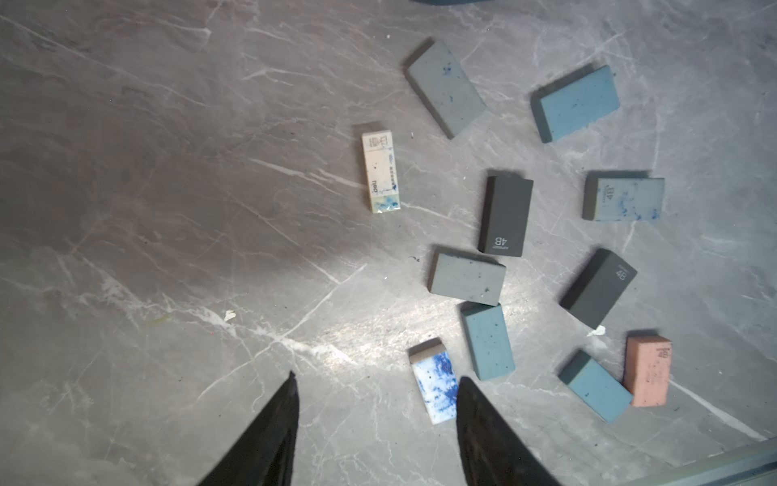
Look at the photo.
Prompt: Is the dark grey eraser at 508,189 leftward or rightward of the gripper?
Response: right

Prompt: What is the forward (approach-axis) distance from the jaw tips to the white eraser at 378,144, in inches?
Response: 3.8 inches

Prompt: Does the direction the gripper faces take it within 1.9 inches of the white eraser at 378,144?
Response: no

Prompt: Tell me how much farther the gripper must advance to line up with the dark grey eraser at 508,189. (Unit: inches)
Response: 3.7 inches

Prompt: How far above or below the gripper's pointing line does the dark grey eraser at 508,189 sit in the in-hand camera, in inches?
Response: up by 1.5 inches

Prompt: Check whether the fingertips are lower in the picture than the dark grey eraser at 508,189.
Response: yes

